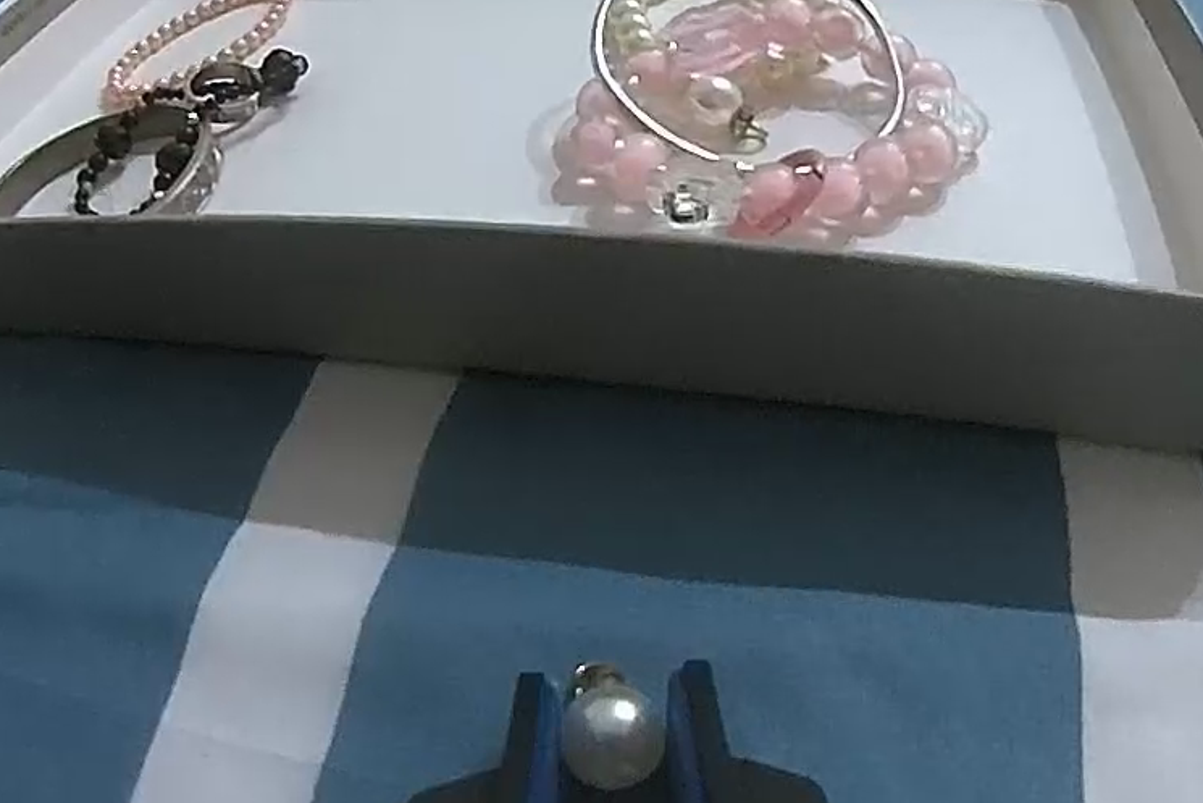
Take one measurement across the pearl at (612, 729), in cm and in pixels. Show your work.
Real size ~ 1.6 cm
Edge pixels: (612, 668), (612, 790)
Size in the image = 790 - 668 = 122 px
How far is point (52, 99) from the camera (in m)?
0.263
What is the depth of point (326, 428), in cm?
16.5
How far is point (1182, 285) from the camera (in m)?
0.171
